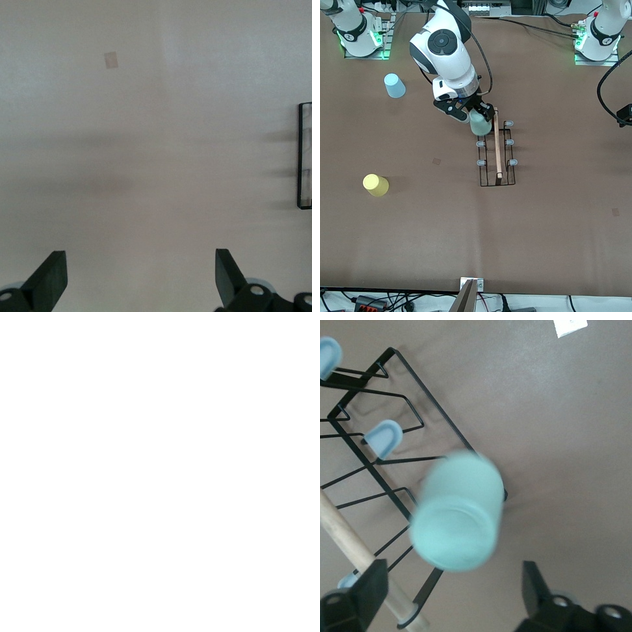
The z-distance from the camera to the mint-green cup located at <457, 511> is 18 cm.
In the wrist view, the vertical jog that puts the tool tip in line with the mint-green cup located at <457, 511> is 3 cm up.
